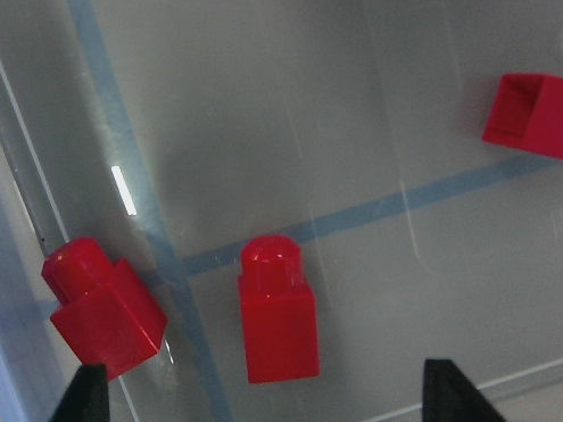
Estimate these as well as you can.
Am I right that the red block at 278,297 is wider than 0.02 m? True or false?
true

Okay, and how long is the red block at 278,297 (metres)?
roughly 0.061 m

